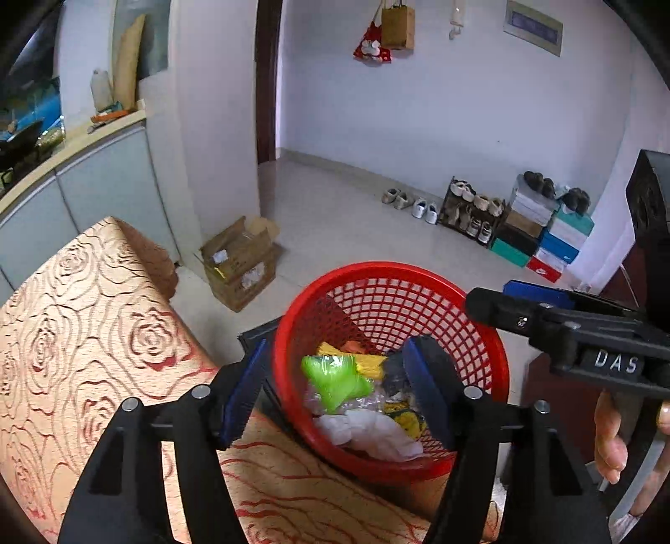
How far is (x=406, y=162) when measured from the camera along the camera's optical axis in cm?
167.0

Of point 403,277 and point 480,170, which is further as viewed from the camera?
point 480,170

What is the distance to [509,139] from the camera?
3.809 ft

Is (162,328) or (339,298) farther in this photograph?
(339,298)

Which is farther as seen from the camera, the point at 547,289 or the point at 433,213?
the point at 433,213

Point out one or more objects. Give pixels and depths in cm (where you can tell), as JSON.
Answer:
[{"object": "white tissue", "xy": [369, 433], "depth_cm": 19.3}, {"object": "rose-patterned tablecloth", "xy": [84, 334]}, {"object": "red basket", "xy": [481, 334], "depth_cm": 22.2}, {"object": "yellow net", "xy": [369, 362]}]

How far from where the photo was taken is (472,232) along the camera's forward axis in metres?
1.459

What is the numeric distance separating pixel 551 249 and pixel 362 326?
164.0 centimetres

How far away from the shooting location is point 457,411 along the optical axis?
66 millimetres

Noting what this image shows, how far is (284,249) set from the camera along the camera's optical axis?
4.186ft

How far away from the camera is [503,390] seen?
0.172 metres

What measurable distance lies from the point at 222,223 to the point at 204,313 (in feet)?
1.243

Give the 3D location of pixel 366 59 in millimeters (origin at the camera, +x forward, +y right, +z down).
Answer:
(1259, 210, -1469)

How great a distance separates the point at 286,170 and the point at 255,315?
1.423 meters

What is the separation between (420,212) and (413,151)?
1.512ft

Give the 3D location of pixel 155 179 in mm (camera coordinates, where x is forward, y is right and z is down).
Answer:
(781, -708, -387)

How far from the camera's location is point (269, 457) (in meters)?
0.125

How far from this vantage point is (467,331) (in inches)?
9.29
